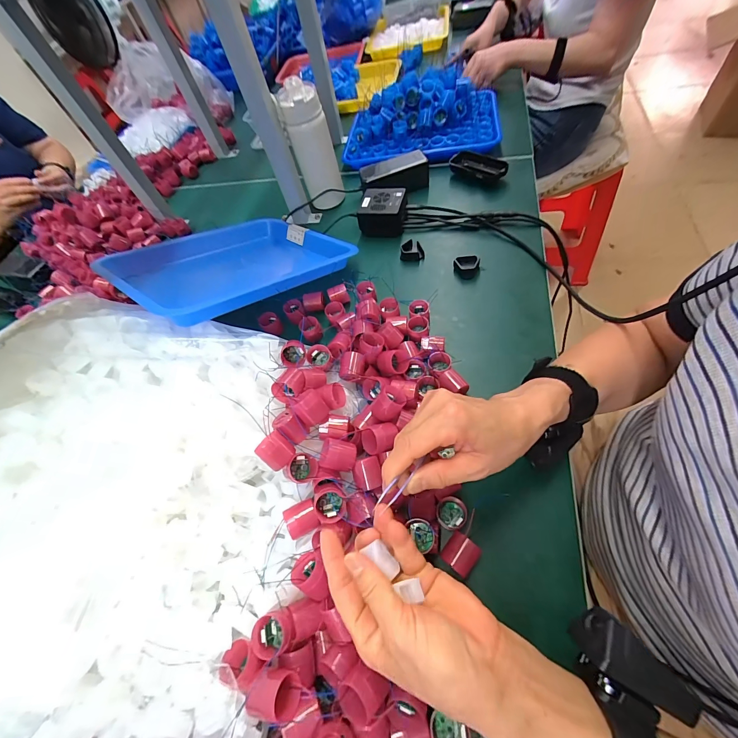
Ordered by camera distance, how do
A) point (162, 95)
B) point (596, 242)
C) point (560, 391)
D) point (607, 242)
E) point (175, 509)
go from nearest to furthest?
point (560, 391) → point (175, 509) → point (162, 95) → point (596, 242) → point (607, 242)

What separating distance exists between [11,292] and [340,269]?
0.728m

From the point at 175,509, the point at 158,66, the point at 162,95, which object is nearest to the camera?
the point at 175,509

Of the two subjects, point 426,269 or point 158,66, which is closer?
point 426,269

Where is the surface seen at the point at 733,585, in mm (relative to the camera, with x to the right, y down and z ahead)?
(210, 125, 190)

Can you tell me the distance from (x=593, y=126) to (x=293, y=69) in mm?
945

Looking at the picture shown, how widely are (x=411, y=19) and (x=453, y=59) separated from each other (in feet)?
1.809

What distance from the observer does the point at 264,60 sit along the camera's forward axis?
1.092m

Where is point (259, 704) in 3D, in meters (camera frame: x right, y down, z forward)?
(-0.081, 0.249, 0.244)

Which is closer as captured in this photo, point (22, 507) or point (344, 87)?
point (22, 507)

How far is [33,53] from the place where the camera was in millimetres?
493

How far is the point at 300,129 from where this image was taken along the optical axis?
0.564 meters

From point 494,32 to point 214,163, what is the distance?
913 mm

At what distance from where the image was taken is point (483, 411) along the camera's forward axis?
25.1cm

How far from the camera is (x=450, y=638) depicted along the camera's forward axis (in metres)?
0.195

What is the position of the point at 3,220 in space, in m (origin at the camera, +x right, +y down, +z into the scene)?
(-0.899, -0.365, 0.808)

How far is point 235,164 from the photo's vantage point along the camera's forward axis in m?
0.873

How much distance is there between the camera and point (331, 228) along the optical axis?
2.106ft

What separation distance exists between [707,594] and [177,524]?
0.416 m

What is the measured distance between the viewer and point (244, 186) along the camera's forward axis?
2.655 ft

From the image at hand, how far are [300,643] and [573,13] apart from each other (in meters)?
1.347

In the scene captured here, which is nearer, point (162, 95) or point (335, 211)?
point (335, 211)

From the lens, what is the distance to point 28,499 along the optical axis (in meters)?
0.297
